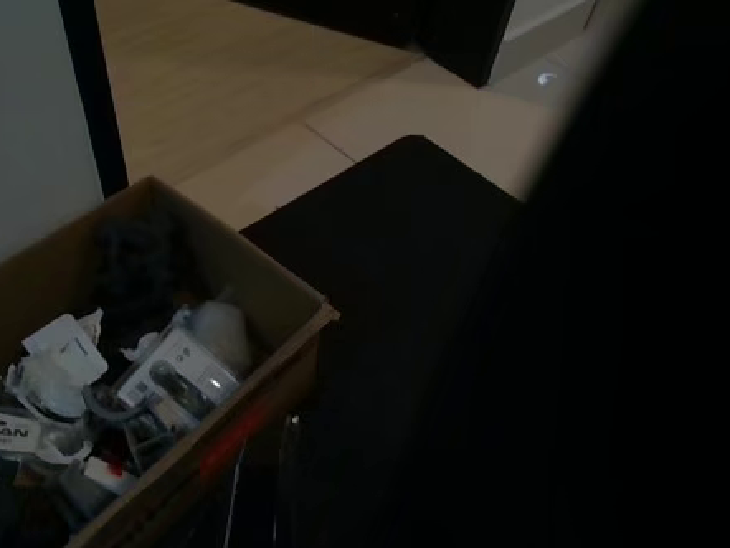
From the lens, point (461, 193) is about 0.937 m away.
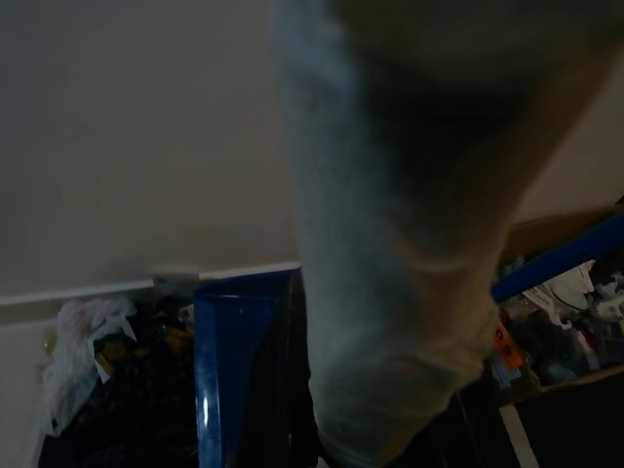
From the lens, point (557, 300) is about 0.676 m away.
